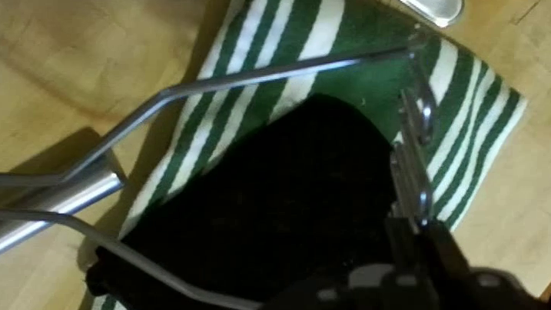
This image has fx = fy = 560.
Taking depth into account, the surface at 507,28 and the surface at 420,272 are 0.229 m apart.
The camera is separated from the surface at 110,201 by 0.295 m.
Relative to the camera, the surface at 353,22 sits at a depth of 0.273 m.
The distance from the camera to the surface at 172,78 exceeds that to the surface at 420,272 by 0.156 m.
